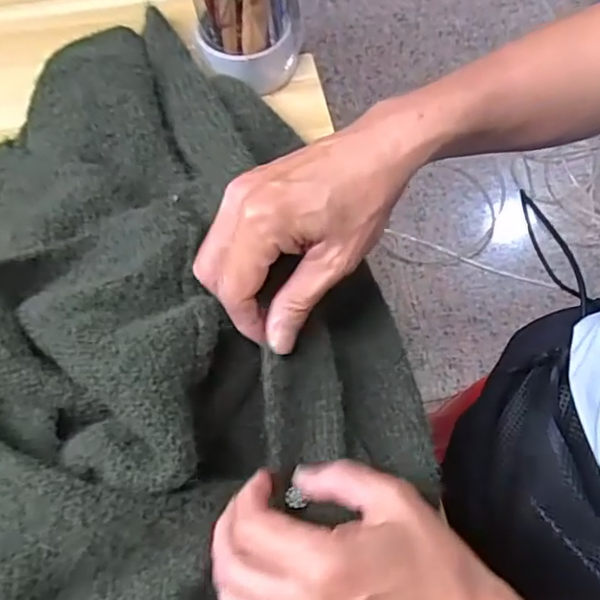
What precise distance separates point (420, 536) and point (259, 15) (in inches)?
16.69

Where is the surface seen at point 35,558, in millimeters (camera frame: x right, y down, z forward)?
(-132, 133, 332)

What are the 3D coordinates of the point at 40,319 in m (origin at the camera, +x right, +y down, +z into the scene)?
(-0.147, 0.012, 0.379)

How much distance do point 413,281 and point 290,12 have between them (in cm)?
78.7

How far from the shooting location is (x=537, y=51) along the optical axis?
369mm

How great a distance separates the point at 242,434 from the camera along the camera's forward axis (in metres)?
0.41

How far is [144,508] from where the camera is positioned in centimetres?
33.6

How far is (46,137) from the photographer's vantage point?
50.0 cm

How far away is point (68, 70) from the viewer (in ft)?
1.73

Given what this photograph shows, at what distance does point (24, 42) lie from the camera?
618 millimetres

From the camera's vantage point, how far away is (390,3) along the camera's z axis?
163.2cm

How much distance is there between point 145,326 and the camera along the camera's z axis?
1.200ft

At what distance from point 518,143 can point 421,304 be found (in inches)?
33.95

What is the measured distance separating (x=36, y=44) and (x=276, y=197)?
0.42 metres

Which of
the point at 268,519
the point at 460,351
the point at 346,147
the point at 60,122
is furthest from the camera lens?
the point at 460,351

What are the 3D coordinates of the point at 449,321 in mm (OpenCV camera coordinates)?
(322, 46, 1214)

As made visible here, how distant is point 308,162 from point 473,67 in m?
0.14

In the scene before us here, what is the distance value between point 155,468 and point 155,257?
5.45 inches

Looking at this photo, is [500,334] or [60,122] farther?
[500,334]

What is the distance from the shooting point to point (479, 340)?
3.897ft

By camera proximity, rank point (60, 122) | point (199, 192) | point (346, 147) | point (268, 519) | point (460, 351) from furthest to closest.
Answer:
point (460, 351), point (60, 122), point (199, 192), point (346, 147), point (268, 519)

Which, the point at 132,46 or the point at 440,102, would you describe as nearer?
the point at 440,102

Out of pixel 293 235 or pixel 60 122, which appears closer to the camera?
pixel 293 235
